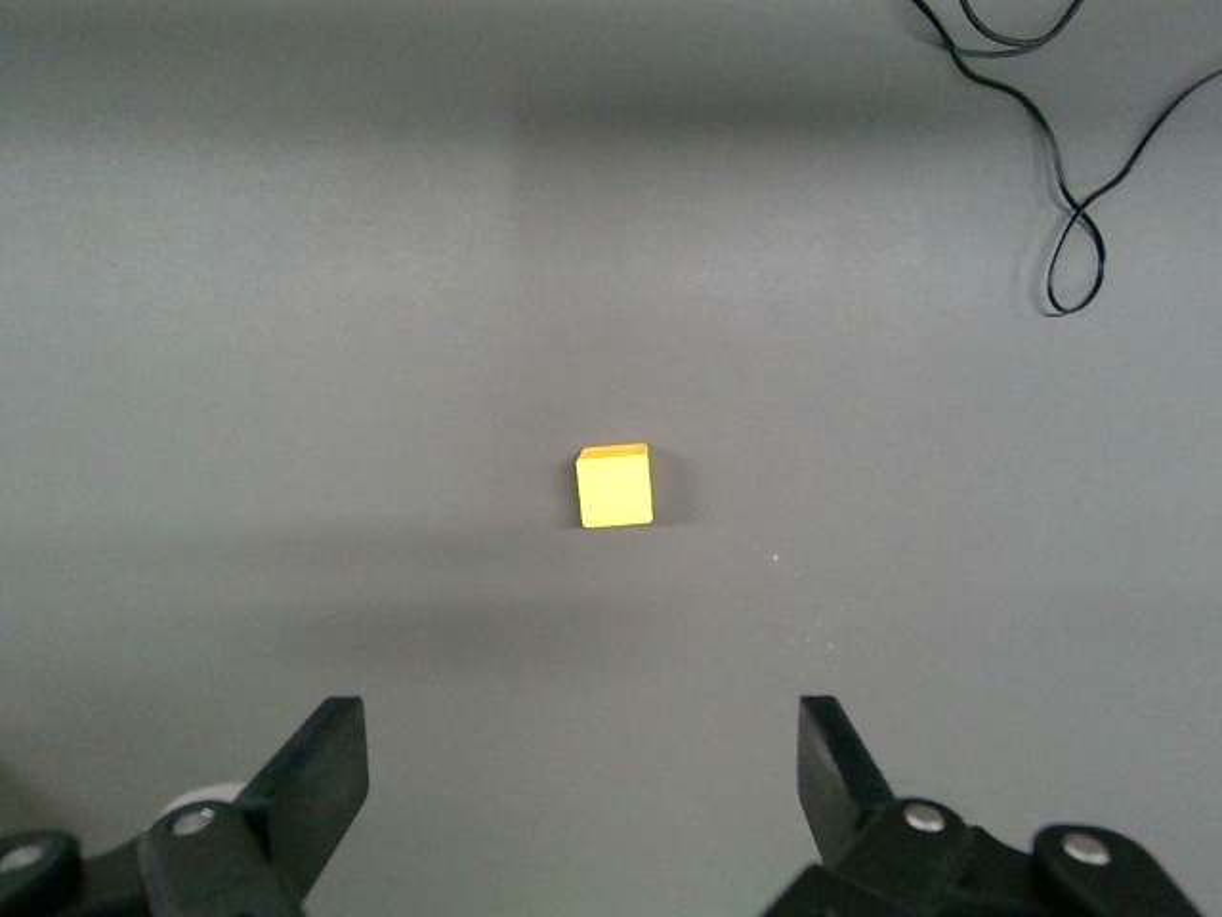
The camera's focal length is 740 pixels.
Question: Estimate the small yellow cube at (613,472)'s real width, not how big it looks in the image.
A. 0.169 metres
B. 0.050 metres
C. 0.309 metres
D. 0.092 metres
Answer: B. 0.050 metres

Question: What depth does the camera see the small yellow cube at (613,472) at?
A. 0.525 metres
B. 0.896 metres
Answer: A. 0.525 metres

